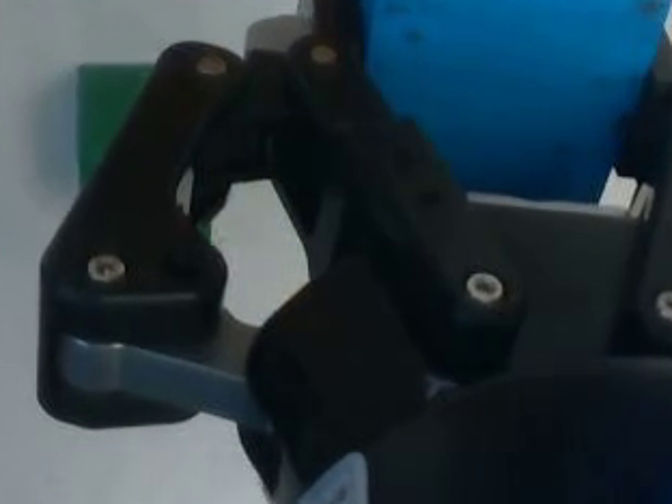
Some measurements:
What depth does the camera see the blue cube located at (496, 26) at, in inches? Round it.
Somewhere near 7 inches.

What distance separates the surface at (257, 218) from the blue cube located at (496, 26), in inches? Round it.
About 15 inches.

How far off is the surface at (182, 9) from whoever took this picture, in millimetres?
Roughly 485 millimetres from the viewpoint.

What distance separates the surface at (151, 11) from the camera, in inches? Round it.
It's 19 inches away.

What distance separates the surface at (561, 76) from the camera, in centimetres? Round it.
It's about 20 centimetres away.

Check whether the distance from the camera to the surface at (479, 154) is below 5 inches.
No.

